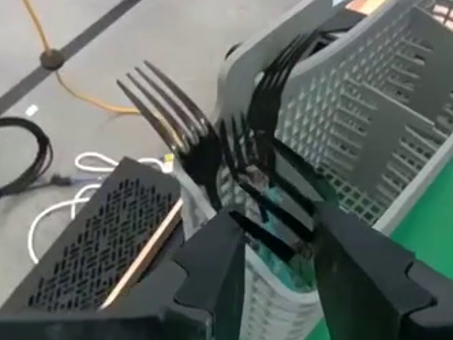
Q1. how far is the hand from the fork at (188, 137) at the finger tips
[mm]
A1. about 111 millimeters

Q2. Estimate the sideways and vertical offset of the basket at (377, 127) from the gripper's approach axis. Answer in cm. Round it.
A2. right 9 centimeters, down 4 centimeters

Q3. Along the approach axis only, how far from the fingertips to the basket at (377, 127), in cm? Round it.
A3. about 22 centimeters

